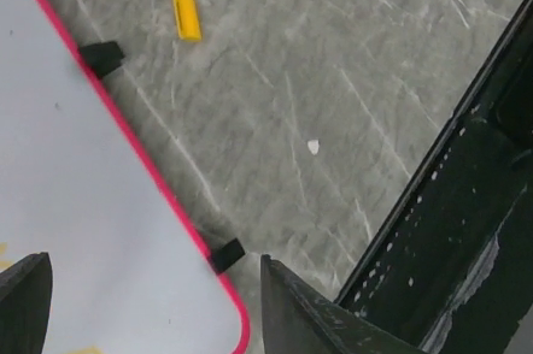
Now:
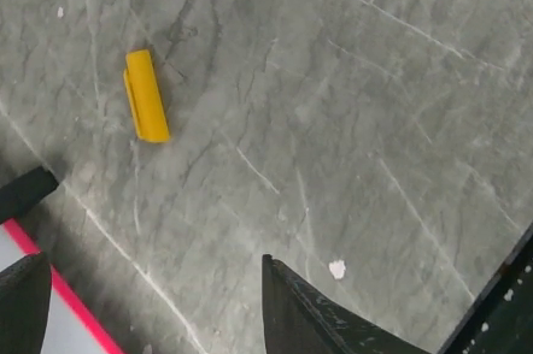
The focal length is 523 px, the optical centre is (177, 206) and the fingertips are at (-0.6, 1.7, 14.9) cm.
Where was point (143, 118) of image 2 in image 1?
[184, 22]
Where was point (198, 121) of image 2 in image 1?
[220, 32]
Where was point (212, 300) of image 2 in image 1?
[224, 163]
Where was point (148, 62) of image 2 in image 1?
out of view
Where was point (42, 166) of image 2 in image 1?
[116, 43]
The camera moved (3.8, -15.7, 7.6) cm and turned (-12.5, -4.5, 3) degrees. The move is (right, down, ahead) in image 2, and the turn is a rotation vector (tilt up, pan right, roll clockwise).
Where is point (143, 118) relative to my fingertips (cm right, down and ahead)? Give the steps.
In image 1: (184, 22)
Lens distortion: small
With the camera's turn undone = (184, 22) rotated by (12.5, 4.5, -3) degrees = (214, -122)
Parallax in y = -122 - 118 = -240 px
Pixels from centre = -122 - 206 = -328 px
Depth = (focal length × move down - pixels from centre × move ahead) / parallax = (523 × (-15.7) - (-328) × 7.6) / (-240) = (-8211.1 - (-2492.8)) / (-240) = -5718.3 / (-240) = 23.8 cm
Right of the camera = (x - centre x) × depth / focal length = (143 - 177) × 23.8 / 523 = -1.5 cm
Down from the camera = (y - centre y) × depth / focal length = (118 - 206) × 23.8 / 523 = -4.0 cm
From the fingertips = (right, down, depth) - fingertips = (-1.5, -4.0, 23.8) - (-0.6, 1.7, 14.9) = (-0.9, -5.7, 8.9) cm
Between the fingers? no
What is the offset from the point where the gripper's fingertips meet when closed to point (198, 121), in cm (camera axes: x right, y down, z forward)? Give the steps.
In image 1: (220, 32)
Lens distortion: small
With the camera's turn undone = (220, 32) rotated by (12.5, 4.5, -3) degrees = (255, -113)
Parallax in y = -113 - 121 = -234 px
Pixels from centre = -113 - 206 = -319 px
Depth = (focal length × move down - pixels from centre × move ahead) / parallax = (523 × (-15.7) - (-319) × 7.6) / (-234) = (-8211.1 - (-2424.4)) / (-234) = -5786.7 / (-234) = 24.7 cm
Right of the camera = (x - centre x) × depth / focal length = (198 - 177) × 24.7 / 523 = 1.0 cm
Down from the camera = (y - centre y) × depth / focal length = (121 - 206) × 24.7 / 523 = -4.0 cm
From the fingertips = (right, down, depth) - fingertips = (1.0, -4.0, 24.7) - (-0.6, 1.7, 14.9) = (1.6, -5.7, 9.8) cm
Between the fingers? no
